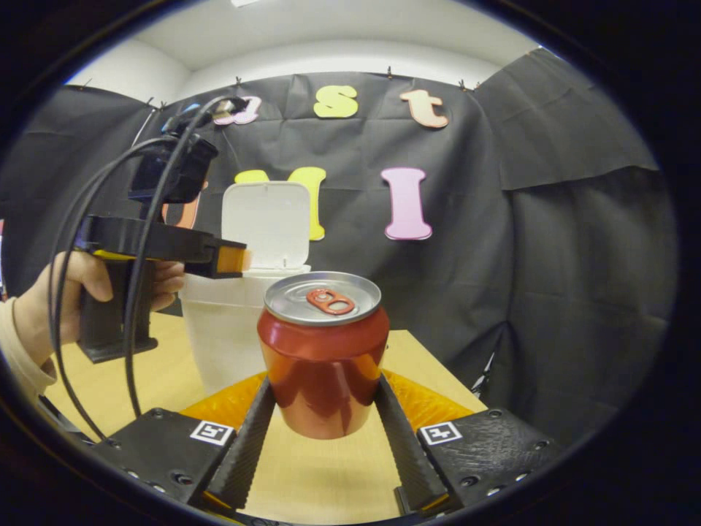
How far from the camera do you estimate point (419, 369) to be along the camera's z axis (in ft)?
1.74

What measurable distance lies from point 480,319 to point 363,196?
2.272 ft

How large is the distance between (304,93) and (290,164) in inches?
18.29

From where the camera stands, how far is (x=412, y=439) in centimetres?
6.2

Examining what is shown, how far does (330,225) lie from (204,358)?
2.041 feet

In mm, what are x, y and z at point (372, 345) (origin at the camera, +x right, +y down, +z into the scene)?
(10, 39, 92)

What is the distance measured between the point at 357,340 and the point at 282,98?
1.19 metres

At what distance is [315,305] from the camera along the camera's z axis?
0.311 feet

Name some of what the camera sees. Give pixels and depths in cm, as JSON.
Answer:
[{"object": "red pop can", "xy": [323, 351], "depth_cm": 8.3}, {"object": "wooden desk", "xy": [166, 372], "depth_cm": 36.8}]

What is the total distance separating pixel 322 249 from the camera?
79.9 centimetres

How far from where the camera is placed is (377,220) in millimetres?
787

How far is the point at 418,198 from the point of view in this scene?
0.77 metres

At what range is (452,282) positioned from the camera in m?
0.80

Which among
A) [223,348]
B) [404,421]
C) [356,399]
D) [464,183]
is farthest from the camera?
[464,183]

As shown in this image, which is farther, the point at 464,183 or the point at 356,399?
the point at 464,183

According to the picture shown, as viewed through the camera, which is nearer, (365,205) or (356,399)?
(356,399)

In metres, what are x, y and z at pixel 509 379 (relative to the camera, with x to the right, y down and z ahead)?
(0.675, 0.528, 0.676)

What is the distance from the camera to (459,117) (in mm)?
739
